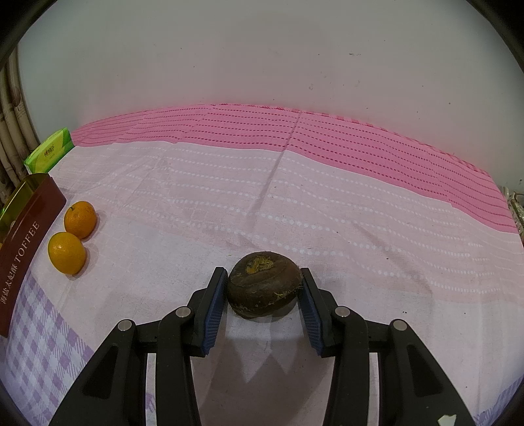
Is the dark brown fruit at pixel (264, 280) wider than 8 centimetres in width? no
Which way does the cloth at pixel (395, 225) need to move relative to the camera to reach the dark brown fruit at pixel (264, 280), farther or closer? closer
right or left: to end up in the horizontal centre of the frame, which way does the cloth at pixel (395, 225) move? left
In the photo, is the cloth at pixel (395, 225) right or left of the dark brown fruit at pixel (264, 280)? right
